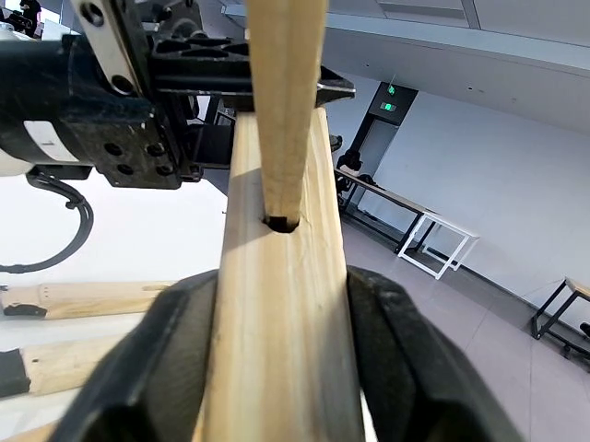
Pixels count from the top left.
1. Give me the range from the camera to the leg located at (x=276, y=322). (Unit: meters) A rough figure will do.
I'd say 0.08 m.
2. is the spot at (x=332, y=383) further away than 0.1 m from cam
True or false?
false
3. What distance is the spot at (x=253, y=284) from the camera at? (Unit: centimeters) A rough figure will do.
I'd estimate 9 cm.
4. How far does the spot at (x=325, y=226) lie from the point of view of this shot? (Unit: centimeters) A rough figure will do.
That's 10 cm.
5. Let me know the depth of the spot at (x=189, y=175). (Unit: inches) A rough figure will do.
I'd say 6 in.
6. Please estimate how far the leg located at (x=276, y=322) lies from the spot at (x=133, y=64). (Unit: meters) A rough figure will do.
They're about 0.11 m apart.
